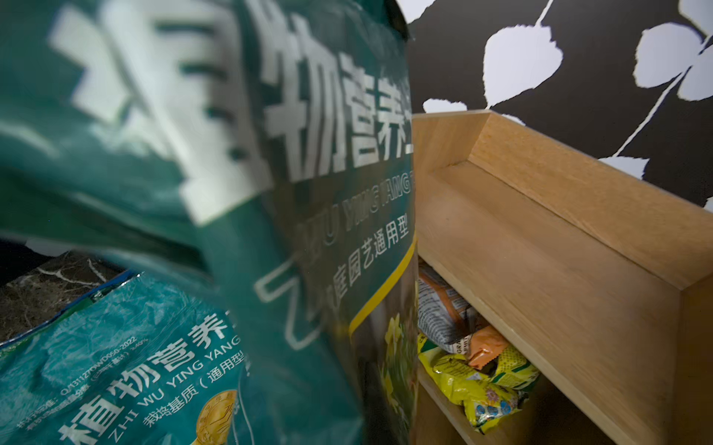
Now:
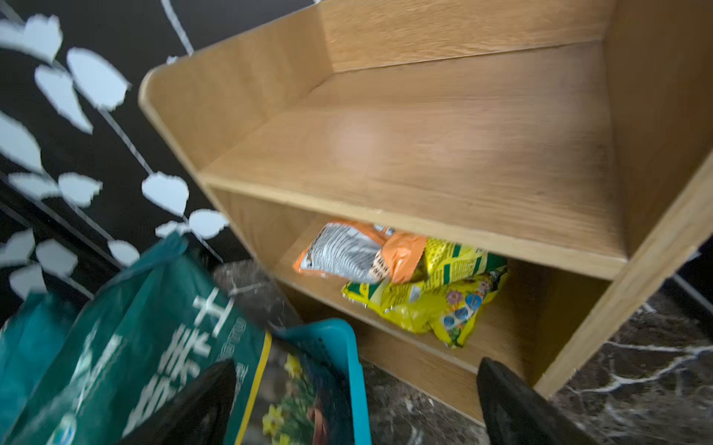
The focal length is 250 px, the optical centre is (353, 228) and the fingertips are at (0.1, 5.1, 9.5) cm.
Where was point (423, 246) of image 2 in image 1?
[499, 352]
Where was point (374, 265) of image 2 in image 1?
[460, 343]
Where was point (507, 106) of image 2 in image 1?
[599, 299]
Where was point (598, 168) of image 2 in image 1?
[660, 398]
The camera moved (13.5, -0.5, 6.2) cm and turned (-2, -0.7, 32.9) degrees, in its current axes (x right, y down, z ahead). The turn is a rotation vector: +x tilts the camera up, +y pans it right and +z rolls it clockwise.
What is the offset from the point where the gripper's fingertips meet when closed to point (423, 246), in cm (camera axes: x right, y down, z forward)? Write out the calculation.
In image 1: (499, 352)
Lens distortion: small
Corrected for the turn = (499, 352) rotated by (2, 0.7, -32.9) degrees = (543, 244)
Shift in x = 543 - 423 = 120 px
Pixels from centre = 543 - 353 = 190 px
Depth = (focal length * move right - pixels from centre * move ahead) / shift = (250 * 13.5 - 190 * 6.2) / 120 = (3375 - 1178) / 120 = 2197 / 120 = 18.3 cm
Right of the camera = (x - centre x) * depth / focal length = (423 - 353) * 18.3 / 250 = 5.1 cm
Down from the camera = (y - centre y) * depth / focal length = (246 - 228) * 18.3 / 250 = 1.3 cm
Offset = (right, down, depth) - fingertips = (5.1, 1.3, 18.3) - (0.1, 5.1, 9.5) = (5.0, -3.8, 8.8) cm
Would the fingertips close on that exact spot? no
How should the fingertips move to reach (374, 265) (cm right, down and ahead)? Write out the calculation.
In image 1: (460, 343)
Lens distortion: small
Corrected for the turn = (460, 343) rotated by (2, 0.7, -32.9) degrees = (505, 257)
Shift in x = 505 - 374 = 131 px
Pixels from centre = 505 - 353 = 152 px
Depth = (focal length * move right - pixels from centre * move ahead) / shift = (250 * 13.5 - 152 * 6.2) / 131 = (3375 - 942.4) / 131 = 2432.6 / 131 = 18.6 cm
Right of the camera: about 1.6 cm
Down from the camera: about 2.5 cm
Offset = (right, down, depth) - fingertips = (1.6, 2.5, 18.6) - (0.1, 5.1, 9.5) = (1.5, -2.6, 9.1) cm
Would the fingertips close on that exact spot? no
